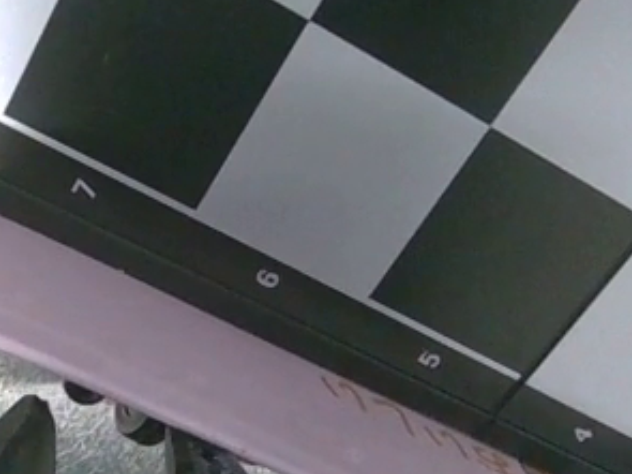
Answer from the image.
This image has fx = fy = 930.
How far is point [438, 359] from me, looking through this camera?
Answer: 158 mm.
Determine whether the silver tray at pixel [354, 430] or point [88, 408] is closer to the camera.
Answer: The silver tray at pixel [354, 430].
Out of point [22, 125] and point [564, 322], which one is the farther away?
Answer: Point [564, 322].
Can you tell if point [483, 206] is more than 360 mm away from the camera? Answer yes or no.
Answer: No.
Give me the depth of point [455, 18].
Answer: 136 mm.
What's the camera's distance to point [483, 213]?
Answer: 149 mm.
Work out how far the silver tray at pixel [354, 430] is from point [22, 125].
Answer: 65 mm.
